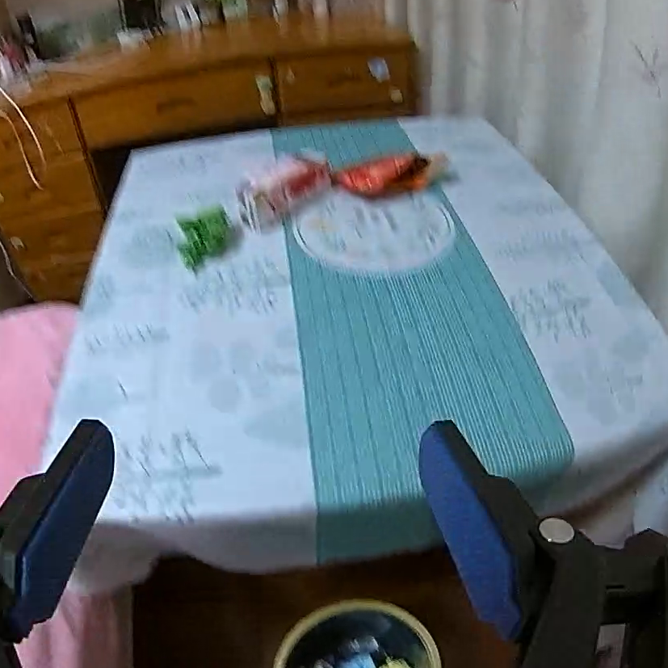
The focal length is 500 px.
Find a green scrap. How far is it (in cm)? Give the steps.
Pixel: (206, 233)
Endpoints: (178, 246), (230, 232)
Size in the image = sqrt((230 - 178)^2 + (246 - 232)^2) = 54 px
Physical size: about 6.5 cm
Distance = focal length * physical size / size in the image = 500 * 6.5 / 54 = 60.2 cm
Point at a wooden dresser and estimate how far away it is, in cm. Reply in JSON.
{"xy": [255, 72], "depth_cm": 107.9}
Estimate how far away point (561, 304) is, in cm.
47.4
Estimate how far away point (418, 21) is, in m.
1.030
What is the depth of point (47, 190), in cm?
121.9
